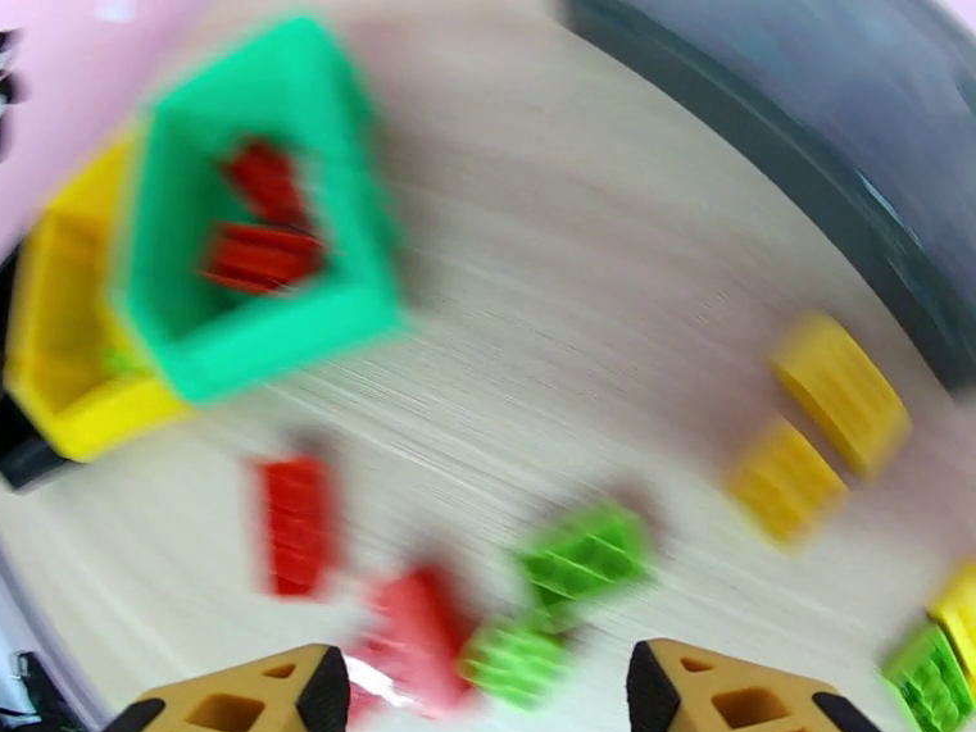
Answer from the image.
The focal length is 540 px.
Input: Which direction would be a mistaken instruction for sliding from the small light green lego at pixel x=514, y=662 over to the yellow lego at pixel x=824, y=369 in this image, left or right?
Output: left
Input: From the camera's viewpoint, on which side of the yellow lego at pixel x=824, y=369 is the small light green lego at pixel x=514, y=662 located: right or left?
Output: left
